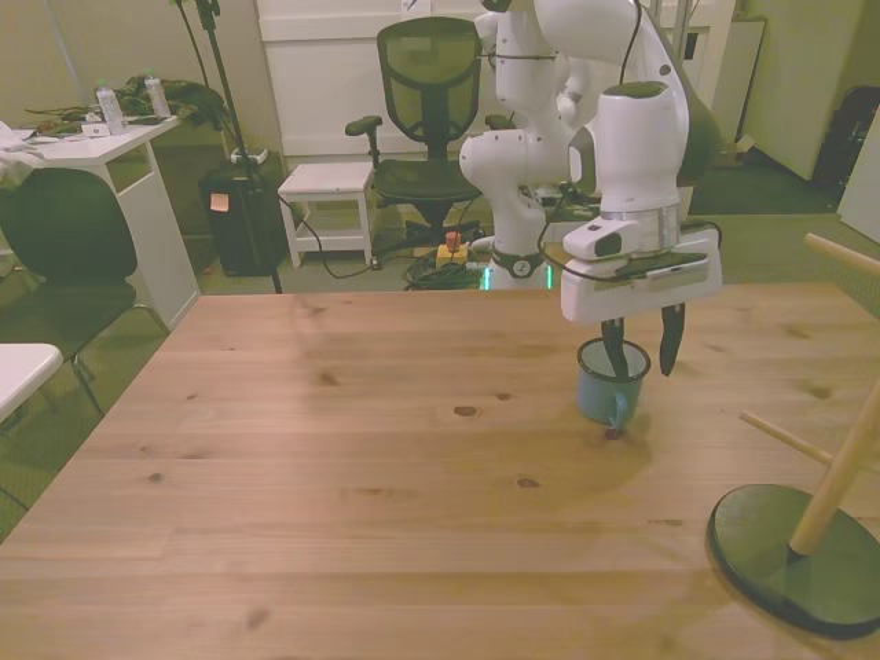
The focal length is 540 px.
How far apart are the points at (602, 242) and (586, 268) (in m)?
0.034
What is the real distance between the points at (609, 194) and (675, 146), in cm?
8.1
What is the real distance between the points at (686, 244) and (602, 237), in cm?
11.7
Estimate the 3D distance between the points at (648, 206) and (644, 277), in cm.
8.9
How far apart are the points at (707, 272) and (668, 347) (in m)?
0.100
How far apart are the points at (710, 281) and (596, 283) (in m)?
0.148
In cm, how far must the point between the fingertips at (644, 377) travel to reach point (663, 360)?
3.3
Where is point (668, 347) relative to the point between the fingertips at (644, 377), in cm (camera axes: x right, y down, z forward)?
2.4, -3.9, -1.8
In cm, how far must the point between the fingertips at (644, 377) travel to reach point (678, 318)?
8.6
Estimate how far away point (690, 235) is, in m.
0.650
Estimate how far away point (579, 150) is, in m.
0.650
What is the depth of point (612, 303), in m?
0.638
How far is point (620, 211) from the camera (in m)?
0.612
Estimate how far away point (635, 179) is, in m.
0.584
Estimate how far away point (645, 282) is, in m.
0.639
